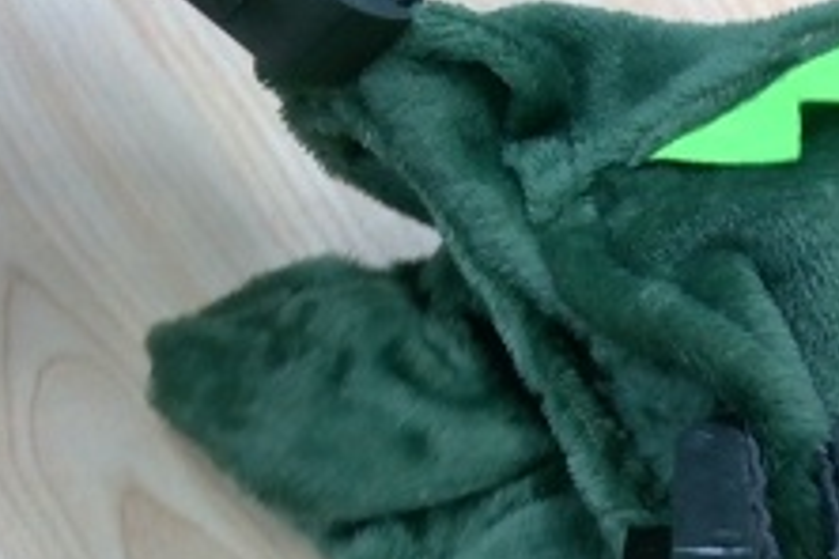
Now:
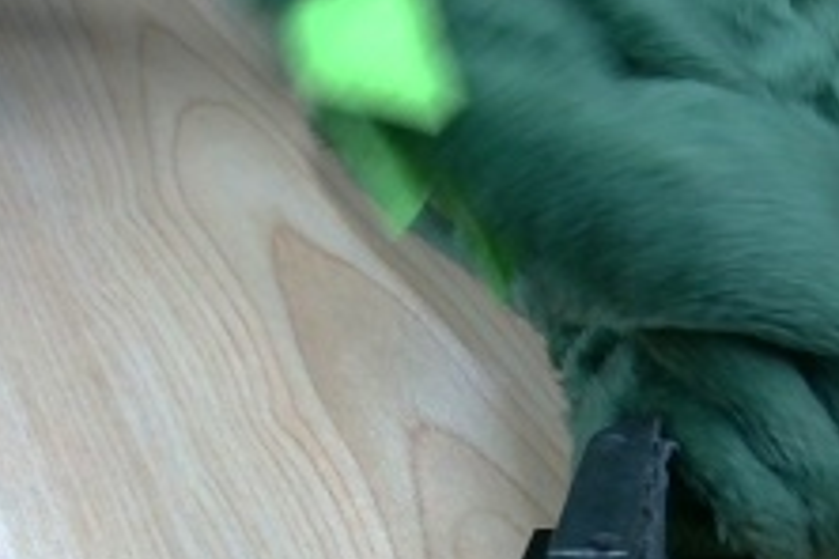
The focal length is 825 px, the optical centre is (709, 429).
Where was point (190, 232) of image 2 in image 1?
[42, 498]
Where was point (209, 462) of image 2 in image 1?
out of view
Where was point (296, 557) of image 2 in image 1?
out of view
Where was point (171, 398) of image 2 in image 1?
out of view
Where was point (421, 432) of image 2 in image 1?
out of view
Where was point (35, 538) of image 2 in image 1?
out of view
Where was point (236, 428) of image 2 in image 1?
out of view
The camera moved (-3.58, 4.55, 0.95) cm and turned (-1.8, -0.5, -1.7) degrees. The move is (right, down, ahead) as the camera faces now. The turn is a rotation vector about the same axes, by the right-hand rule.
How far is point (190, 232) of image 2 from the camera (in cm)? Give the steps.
Match in image 1: (42, 498)
Lens distortion: small
Without the rotation = (42, 498) rotated by (1.8, 0.5, 1.7) degrees = (54, 452)
Disparity in y = 452 - 232 = 220 px
Pixels from centre = 452 - 429 = 23 px
Depth = (focal length * move down - pixels from centre * move ahead) / disparity = (825 * 4.55 - 23 * 0.95) / 220 = (3753.75 - 21.85) / 220 = 3731.9 / 220 = 17.0 cm
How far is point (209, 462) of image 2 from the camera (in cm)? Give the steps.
Match in image 1: out of view, so can't triangulate
Depth by eye ≈ 14.6 cm
